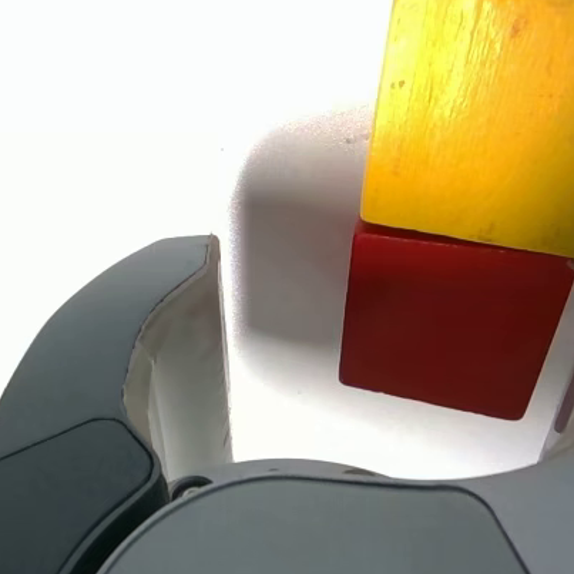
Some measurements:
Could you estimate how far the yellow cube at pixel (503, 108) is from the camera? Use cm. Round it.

roughly 9 centimeters

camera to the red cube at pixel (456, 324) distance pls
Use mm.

roughly 111 millimeters

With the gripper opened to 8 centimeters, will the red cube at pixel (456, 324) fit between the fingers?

yes

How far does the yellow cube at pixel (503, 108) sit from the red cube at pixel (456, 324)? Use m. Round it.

roughly 0.04 meters

